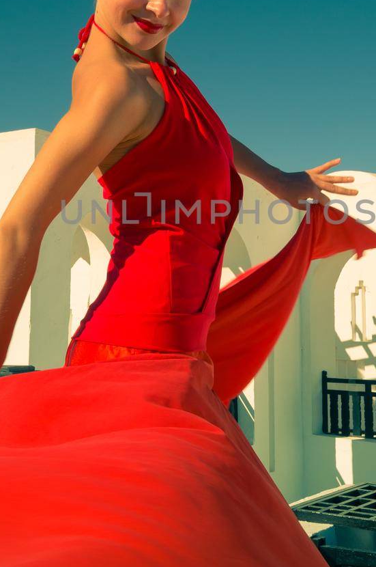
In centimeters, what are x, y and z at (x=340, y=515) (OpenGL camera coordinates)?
(88, -132, -483)

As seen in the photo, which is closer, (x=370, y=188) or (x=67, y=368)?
(x=67, y=368)

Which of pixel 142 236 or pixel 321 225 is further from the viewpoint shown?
pixel 321 225

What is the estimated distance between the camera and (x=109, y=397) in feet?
4.33

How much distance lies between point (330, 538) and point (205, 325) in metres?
4.00

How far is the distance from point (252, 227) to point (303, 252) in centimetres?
778

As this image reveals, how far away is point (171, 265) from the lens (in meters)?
1.46

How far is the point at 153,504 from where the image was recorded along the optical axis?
3.55 feet

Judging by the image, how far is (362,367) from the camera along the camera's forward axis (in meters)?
14.2

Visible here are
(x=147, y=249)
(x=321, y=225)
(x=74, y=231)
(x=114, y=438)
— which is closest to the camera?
(x=114, y=438)

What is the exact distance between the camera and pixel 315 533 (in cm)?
499

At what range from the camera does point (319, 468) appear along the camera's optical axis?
10.5m

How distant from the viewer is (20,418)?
4.40ft

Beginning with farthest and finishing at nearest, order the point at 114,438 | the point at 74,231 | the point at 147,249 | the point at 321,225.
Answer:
the point at 74,231 → the point at 321,225 → the point at 147,249 → the point at 114,438

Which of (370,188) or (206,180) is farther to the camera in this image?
(370,188)

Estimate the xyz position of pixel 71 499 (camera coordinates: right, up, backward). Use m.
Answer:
(-0.15, -0.28, -1.11)

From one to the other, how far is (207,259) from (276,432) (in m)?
8.87

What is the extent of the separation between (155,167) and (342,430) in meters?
9.50

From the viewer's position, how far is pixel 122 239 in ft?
4.94

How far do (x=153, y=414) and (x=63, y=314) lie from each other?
6263 mm

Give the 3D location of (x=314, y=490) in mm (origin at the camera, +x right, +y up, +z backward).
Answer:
(1602, -2604, -10626)

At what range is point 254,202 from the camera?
368 inches

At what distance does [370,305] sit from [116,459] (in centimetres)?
1336
